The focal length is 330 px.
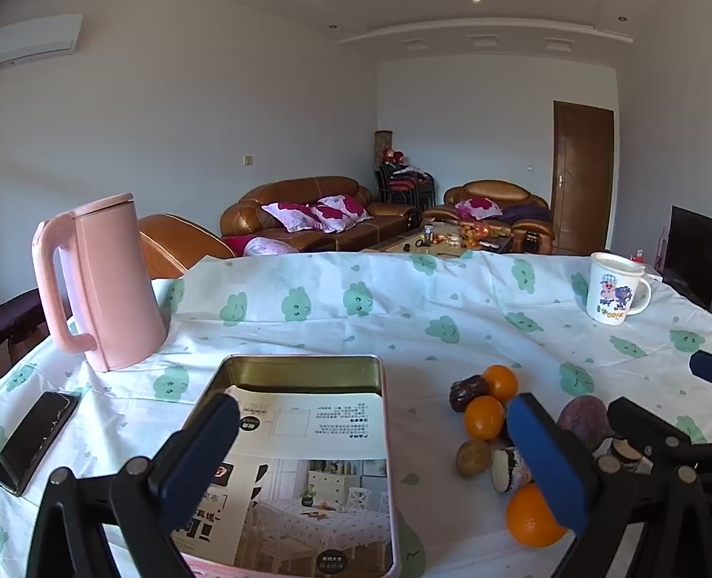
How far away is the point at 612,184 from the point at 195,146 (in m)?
4.786

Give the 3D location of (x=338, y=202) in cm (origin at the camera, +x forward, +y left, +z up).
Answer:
(318.5, 18.3, 86.6)

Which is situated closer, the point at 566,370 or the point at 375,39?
the point at 566,370

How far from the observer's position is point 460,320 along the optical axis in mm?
427

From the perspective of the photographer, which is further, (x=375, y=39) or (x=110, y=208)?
(x=375, y=39)

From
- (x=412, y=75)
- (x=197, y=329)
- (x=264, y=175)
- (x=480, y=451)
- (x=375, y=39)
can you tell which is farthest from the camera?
(x=412, y=75)

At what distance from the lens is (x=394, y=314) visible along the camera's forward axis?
45.9 centimetres

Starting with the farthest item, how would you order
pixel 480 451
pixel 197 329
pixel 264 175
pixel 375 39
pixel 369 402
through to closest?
pixel 375 39, pixel 264 175, pixel 197 329, pixel 369 402, pixel 480 451

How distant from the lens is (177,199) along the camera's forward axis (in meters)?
2.248

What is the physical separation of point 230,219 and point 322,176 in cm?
133.8

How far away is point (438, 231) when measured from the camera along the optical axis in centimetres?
240.2

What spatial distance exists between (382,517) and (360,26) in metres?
4.410

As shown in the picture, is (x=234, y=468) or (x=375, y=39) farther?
(x=375, y=39)

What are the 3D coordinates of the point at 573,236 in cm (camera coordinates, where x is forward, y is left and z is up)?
(360.3, -291.1, 74.0)

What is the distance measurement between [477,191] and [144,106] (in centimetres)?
371.5

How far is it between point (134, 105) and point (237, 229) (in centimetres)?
138.0

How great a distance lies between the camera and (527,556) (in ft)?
0.419

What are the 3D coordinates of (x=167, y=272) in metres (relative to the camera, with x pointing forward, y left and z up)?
(1.134, 0.750, 0.073)

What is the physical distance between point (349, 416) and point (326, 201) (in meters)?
3.027

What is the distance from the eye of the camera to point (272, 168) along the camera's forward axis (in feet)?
9.985

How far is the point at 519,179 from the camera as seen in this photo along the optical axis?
12.372ft

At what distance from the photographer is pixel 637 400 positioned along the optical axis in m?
0.235

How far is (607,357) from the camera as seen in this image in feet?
1.040
